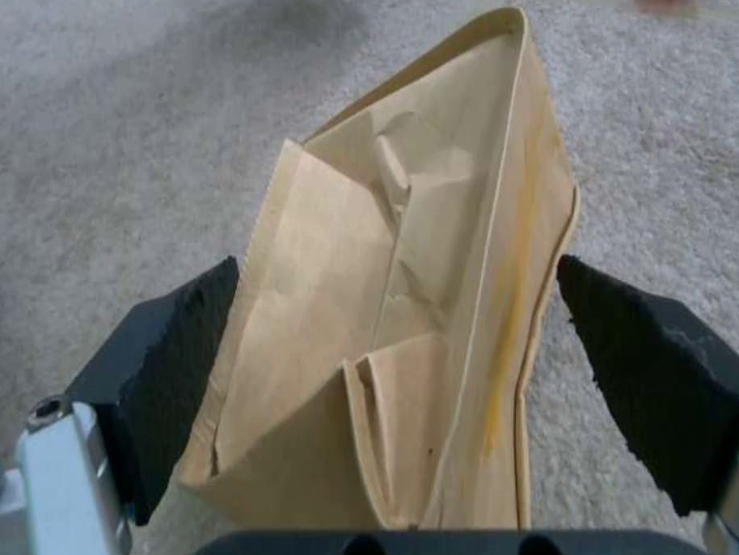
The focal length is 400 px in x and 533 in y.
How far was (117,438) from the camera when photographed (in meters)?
0.073

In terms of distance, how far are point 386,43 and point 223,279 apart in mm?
283

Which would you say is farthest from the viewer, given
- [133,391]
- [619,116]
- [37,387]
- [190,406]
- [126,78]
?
[126,78]

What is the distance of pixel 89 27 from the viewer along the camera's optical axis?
1.360ft

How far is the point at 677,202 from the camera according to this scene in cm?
22.0

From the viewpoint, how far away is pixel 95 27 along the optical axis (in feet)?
1.357

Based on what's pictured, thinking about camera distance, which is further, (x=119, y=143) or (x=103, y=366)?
(x=119, y=143)

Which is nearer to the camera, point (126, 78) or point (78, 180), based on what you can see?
point (78, 180)

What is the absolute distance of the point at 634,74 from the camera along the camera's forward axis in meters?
0.296

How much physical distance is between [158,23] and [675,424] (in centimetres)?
48.4

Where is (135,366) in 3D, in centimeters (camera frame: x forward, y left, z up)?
(7.8, 4.7, -1.3)

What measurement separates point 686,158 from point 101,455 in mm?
307

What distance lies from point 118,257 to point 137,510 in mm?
179

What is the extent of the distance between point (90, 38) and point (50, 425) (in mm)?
450

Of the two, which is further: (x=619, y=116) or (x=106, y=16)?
(x=106, y=16)

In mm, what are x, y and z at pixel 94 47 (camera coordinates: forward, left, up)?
(386, 272, 171)

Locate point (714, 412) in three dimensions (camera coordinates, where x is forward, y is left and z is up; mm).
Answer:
(75, -66, -19)

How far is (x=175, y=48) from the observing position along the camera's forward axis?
0.370 metres

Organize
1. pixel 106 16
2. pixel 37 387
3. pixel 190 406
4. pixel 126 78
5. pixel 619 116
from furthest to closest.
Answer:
pixel 106 16 > pixel 126 78 > pixel 619 116 > pixel 37 387 > pixel 190 406

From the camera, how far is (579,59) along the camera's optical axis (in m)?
0.314

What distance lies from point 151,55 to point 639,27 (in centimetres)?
43.8

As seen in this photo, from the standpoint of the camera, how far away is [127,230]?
9.24 inches

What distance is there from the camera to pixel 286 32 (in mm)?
374
